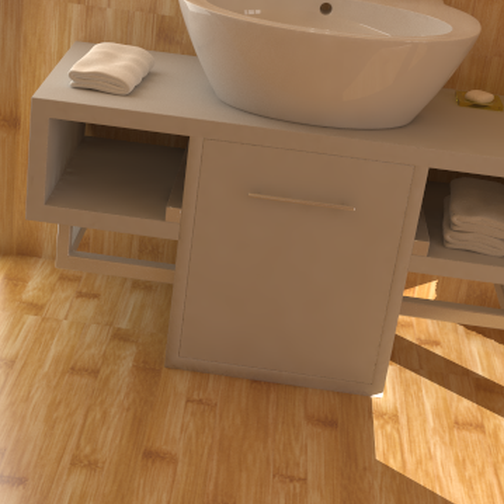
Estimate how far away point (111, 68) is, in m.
2.652
